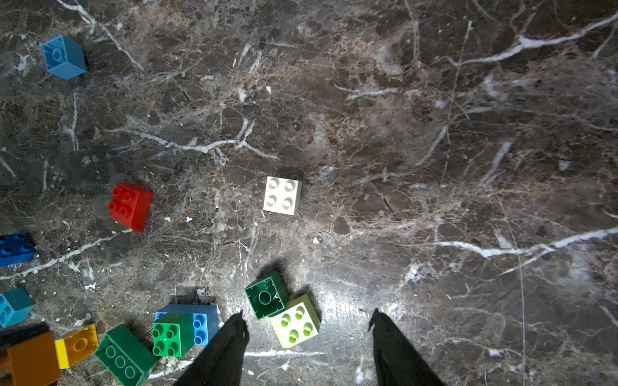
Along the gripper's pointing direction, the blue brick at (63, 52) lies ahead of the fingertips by 23.5 centimetres.
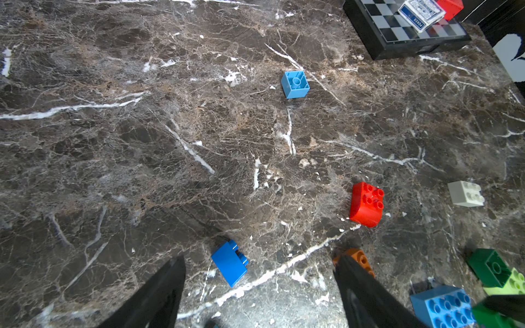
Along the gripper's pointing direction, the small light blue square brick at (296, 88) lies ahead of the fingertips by 23.2 centimetres.
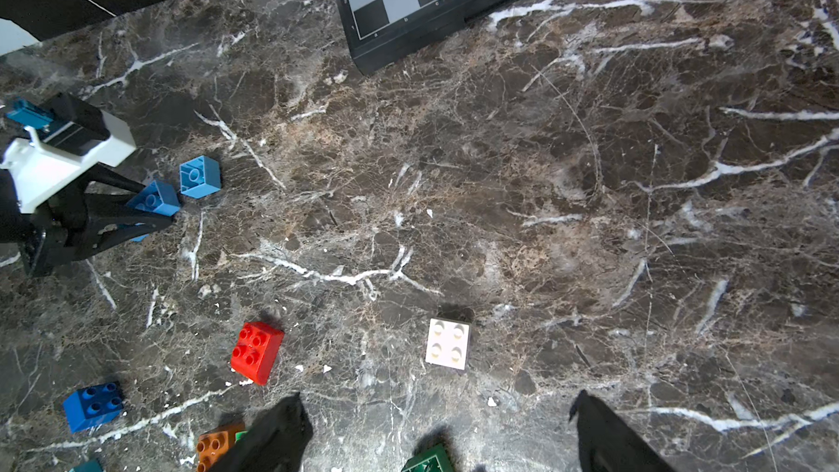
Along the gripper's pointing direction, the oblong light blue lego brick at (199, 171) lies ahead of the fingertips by 26.2 centimetres.
